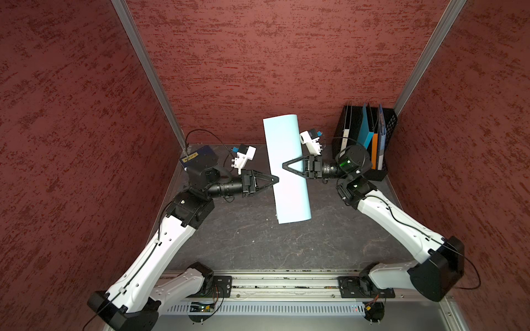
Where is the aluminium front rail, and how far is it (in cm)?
(252, 294), 74.3 cm
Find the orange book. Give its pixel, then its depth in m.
(374, 151), 0.937 m
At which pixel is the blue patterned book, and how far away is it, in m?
(381, 134), 0.867 m
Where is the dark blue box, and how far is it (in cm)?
(203, 159), 46.6 cm
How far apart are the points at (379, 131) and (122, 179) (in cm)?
106.9
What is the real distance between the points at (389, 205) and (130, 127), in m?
0.936
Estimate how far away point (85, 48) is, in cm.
60.1
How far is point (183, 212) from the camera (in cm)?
45.1
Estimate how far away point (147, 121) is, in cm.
90.3
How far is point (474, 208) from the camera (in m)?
0.663
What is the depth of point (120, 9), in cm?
71.6
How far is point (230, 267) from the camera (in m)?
0.801
